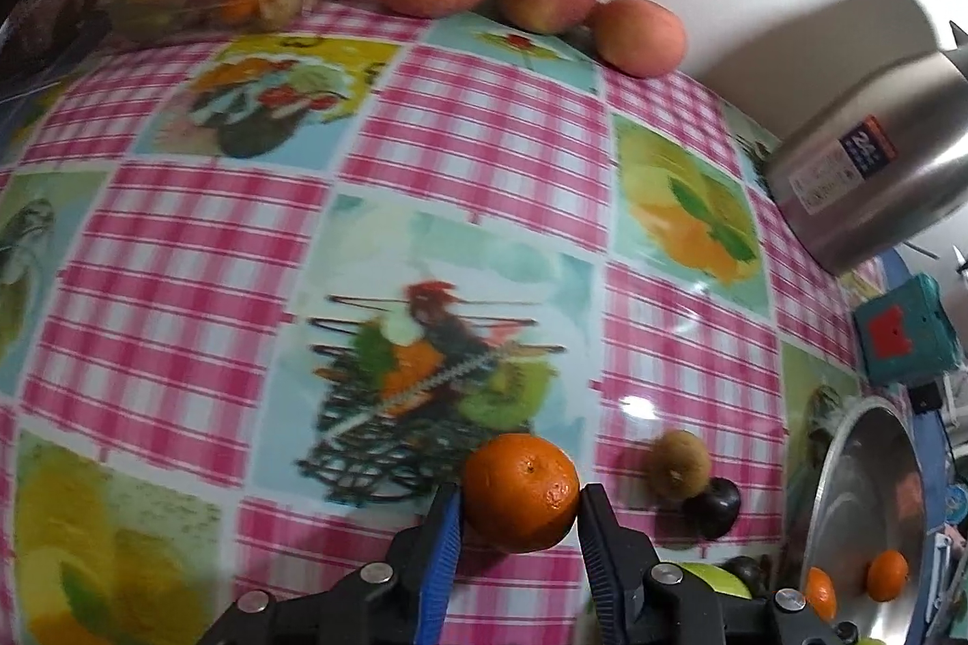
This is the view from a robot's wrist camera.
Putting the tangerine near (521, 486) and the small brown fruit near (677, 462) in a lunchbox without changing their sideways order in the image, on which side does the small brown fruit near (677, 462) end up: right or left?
right
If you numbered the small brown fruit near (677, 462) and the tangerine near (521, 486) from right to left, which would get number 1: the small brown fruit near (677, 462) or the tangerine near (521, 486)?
the small brown fruit
